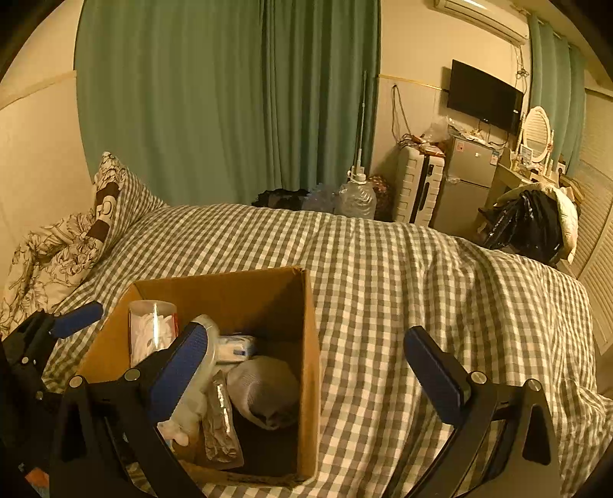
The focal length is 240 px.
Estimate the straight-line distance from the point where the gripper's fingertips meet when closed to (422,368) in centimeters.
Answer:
6.7

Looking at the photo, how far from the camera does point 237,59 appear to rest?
1.085m

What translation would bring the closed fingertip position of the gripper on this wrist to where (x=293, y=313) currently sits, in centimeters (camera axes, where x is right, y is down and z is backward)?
(-1.5, 2.3, -12.0)

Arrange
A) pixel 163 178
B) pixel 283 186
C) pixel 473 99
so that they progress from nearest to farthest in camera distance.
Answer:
pixel 163 178, pixel 473 99, pixel 283 186

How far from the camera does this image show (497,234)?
34.02 inches

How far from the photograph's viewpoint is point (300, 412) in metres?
0.111

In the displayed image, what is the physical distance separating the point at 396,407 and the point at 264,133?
211.4cm

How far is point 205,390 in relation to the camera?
0.181 metres

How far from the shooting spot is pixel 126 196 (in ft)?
1.341

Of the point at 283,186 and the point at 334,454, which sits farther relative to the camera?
the point at 283,186

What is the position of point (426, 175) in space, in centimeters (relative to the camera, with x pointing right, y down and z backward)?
(80.3, -54.5, -135.4)

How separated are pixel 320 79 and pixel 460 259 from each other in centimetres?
187.4

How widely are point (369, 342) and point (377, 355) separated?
0.065 ft

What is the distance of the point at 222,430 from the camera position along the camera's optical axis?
0.154m

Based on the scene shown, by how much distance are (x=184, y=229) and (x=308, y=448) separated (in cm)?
47.3

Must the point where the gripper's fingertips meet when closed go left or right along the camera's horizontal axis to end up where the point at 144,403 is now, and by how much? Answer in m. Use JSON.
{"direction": "left", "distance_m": 0.053}

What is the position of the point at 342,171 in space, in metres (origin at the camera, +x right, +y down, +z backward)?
(0.323, -0.758, -1.985)

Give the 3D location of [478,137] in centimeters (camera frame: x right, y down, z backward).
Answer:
(134.1, -93.1, -129.3)

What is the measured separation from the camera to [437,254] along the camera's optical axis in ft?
1.159

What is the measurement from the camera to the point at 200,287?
0.758 ft

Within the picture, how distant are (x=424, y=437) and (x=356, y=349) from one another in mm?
136

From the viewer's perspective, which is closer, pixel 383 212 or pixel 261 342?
pixel 261 342

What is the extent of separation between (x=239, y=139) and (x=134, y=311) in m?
1.534

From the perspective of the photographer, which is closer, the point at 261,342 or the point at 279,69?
the point at 261,342

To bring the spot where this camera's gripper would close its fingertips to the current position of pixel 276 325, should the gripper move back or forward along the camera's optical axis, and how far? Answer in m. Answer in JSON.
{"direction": "forward", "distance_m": 0.129}

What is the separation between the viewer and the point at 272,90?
1.581 m

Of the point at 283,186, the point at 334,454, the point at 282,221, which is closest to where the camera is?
the point at 334,454
